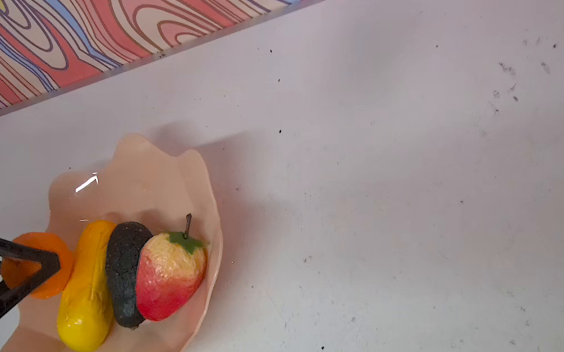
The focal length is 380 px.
(1) Camera-to-surface at column 5, row 0 range (cm)?
Solution: 54.4 cm
(2) Taking depth into account, what's the distance between the surface at column 130, row 48 and the surface at column 382, row 299 (cm)?
Solution: 51.6 cm
(3) Which is closer: the surface at column 382, row 299, the surface at column 415, row 86?
Solution: the surface at column 382, row 299
(4) Estimate the camera's range to the surface at column 517, row 158. (Unit: cm)
Solution: 30.9 cm
(5) The surface at column 130, row 48 and the surface at column 143, row 312: which is further from the camera?
Solution: the surface at column 130, row 48
(6) Is the camera more than 20 cm away from the surface at column 0, row 7? Answer yes or no.
Solution: yes
